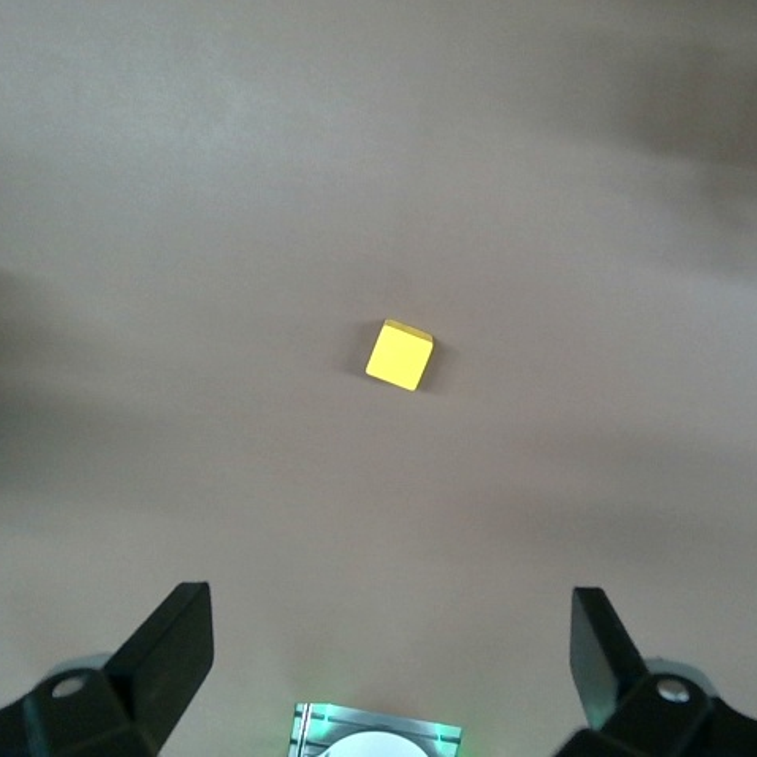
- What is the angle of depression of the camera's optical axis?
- ~76°
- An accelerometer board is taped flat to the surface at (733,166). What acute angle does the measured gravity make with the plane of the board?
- ~90°
